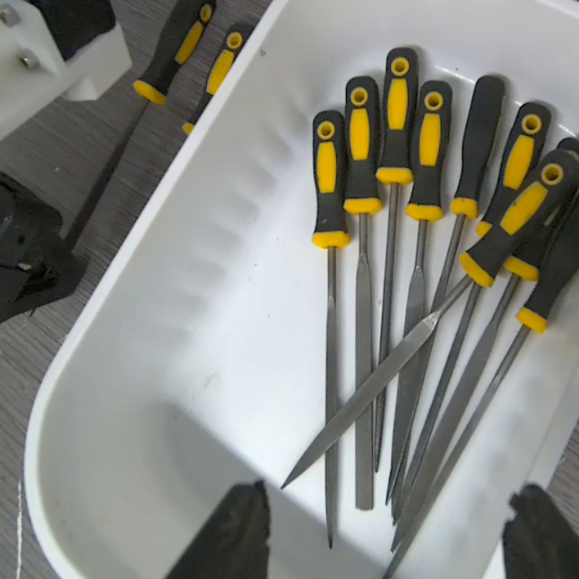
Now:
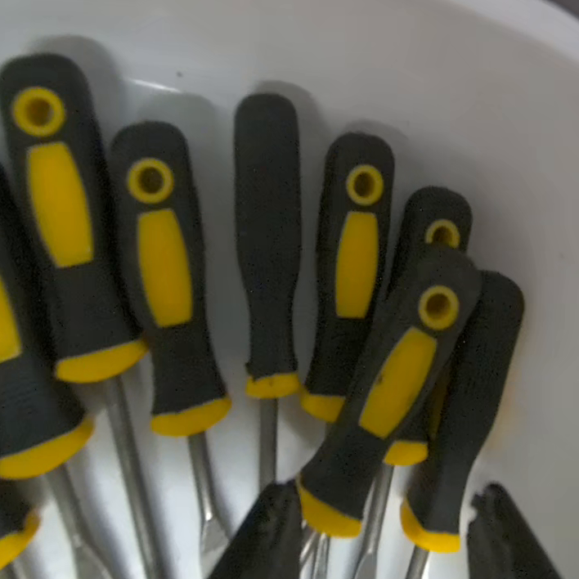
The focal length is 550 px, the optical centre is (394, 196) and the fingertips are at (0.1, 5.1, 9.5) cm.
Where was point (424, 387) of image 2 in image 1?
[536, 212]
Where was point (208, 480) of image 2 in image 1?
[422, 251]
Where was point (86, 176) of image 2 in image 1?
[409, 94]
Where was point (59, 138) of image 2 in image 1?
[404, 77]
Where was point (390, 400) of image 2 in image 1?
[517, 215]
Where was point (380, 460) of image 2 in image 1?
[507, 257]
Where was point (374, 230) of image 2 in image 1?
[531, 146]
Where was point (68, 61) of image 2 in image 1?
[414, 51]
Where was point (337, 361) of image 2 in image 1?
[499, 207]
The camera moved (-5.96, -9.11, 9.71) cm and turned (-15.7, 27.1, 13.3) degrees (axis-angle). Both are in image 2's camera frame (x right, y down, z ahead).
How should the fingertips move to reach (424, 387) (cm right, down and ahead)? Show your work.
Same point in image 1: (536, 212)
Lens distortion: small
Corrected for the turn = (536, 212) rotated by (15.7, -27.1, -13.3) degrees = (253, 54)
Disparity in y = 54 - 387 = -333 px
Pixels from centre = 54 - 196 = -142 px
Depth = (focal length * move down - pixels from centre * move ahead) / disparity = (550 * (-9.11) - (-142) * 9.71) / (-333) = (-5010.5 - (-1378.82)) / (-333) = -3631.68 / (-333) = 10.9 cm
Right of the camera ~ 0.6 cm
Down from the camera ~ 3.5 cm
From the fingertips = (right, down, depth) - fingertips = (0.6, 3.5, 10.9) - (0.1, 5.1, 9.5) = (0.5, -1.6, 1.4) cm
Would closing now pinch that exact spot? no
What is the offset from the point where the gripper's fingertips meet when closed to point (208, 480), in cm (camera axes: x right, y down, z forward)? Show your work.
Same point in image 1: (422, 251)
Lens distortion: small
Corrected for the turn = (422, 251) rotated by (15.7, -27.1, -13.3) degrees = (141, 120)
Disparity in y = 120 - 480 = -360 px
Pixels from centre = 120 - 196 = -76 px
Depth = (focal length * move down - pixels from centre * move ahead) / disparity = (550 * (-9.11) - (-76) * 9.71) / (-360) = (-5010.5 - (-737.96)) / (-360) = -4272.54 / (-360) = 11.9 cm
Right of the camera ~ -4.0 cm
Down from the camera ~ 5.7 cm
From the fingertips = (right, down, depth) - fingertips = (-4.0, 5.7, 11.9) - (0.1, 5.1, 9.5) = (-4.1, 0.6, 2.4) cm
Would closing now pinch that exact spot? no
